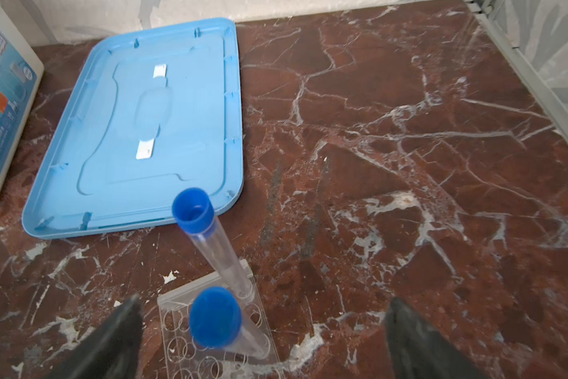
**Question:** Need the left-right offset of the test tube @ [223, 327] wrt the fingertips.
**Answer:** 1.1 centimetres to the left

